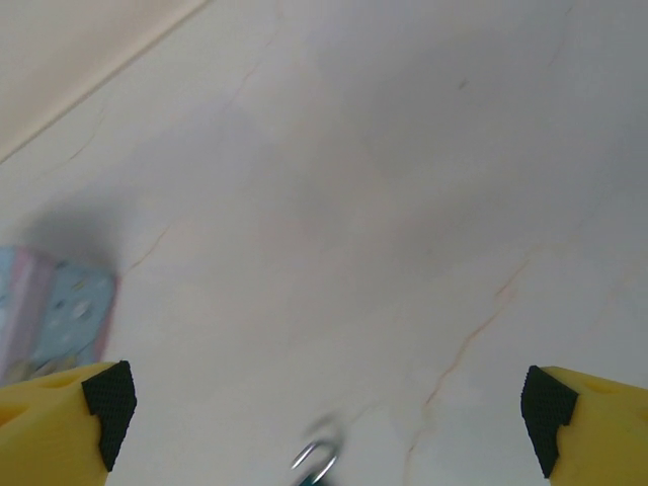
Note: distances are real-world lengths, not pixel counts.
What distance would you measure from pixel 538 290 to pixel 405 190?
98mm

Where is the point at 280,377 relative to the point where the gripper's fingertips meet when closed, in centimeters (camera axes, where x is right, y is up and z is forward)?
(-2.8, -5.3, 16.3)

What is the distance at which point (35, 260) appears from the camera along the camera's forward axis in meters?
0.272

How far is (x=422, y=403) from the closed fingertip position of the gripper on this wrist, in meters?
0.148

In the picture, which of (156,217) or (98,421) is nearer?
(98,421)

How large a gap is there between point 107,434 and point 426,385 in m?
0.177

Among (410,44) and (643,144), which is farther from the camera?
(410,44)

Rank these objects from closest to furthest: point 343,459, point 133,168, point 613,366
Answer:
1. point 613,366
2. point 343,459
3. point 133,168

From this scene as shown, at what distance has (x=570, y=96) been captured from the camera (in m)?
0.238

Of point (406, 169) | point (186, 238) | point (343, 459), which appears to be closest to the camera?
point (343, 459)

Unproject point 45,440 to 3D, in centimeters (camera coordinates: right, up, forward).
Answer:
(-4.7, -3.4, 6.7)

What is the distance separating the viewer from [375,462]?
0.221 metres

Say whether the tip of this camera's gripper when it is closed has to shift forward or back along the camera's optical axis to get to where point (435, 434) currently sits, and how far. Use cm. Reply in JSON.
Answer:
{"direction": "forward", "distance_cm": 11.9}

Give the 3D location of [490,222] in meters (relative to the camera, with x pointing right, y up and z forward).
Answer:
(0.100, 0.012, 0.235)

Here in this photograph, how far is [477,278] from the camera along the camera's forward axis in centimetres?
22.9

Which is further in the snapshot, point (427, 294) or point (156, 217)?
point (156, 217)

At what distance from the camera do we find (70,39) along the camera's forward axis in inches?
16.15

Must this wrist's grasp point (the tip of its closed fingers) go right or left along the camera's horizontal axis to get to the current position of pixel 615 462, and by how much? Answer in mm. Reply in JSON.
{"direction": "right", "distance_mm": 48}

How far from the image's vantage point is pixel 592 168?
22.2cm

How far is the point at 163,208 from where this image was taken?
34.1 cm

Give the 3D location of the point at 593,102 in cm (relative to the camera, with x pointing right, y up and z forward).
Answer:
(16.0, 8.3, 23.2)

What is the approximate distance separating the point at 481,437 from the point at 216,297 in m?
0.194

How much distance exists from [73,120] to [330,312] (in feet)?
1.239

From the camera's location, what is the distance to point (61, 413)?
71 mm

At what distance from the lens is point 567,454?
78 millimetres

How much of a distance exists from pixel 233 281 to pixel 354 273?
0.093 meters

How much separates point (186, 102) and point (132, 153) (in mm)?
72
